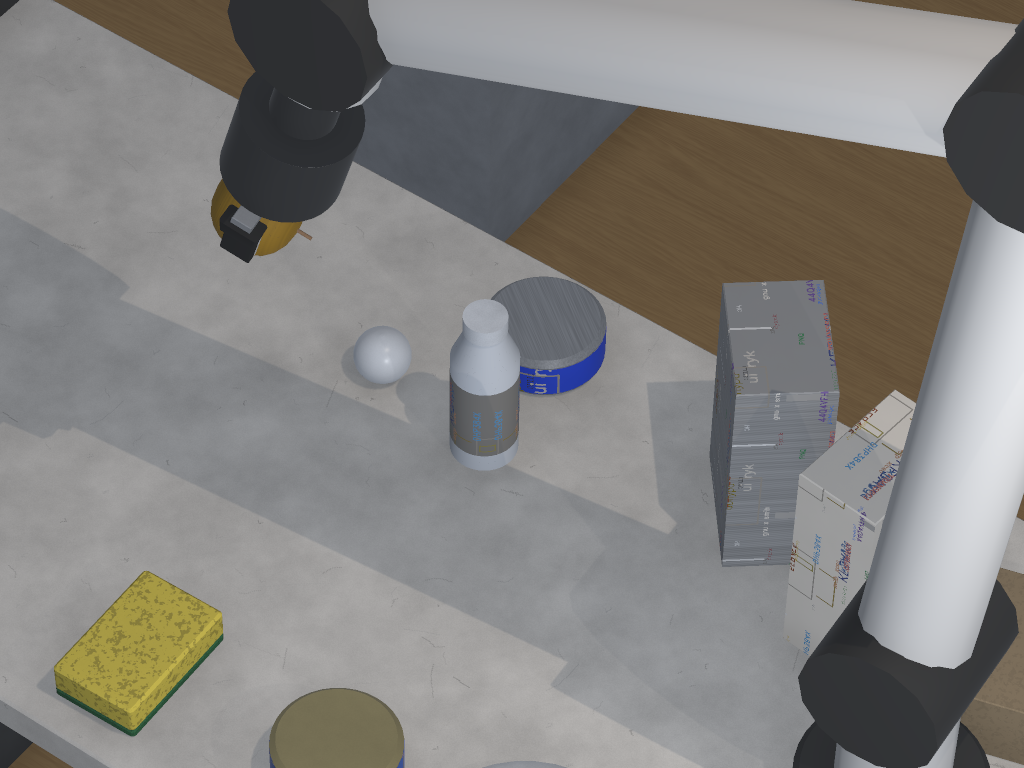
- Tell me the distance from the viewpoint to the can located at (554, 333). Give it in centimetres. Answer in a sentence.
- The distance from the camera to the can located at (554, 333) is 283 cm.
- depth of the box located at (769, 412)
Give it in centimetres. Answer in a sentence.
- The range from the camera to the box located at (769, 412) is 263 cm.
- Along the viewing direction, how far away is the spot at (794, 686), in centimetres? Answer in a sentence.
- Seen from the camera, the spot at (794, 686) lies at a depth of 268 cm.
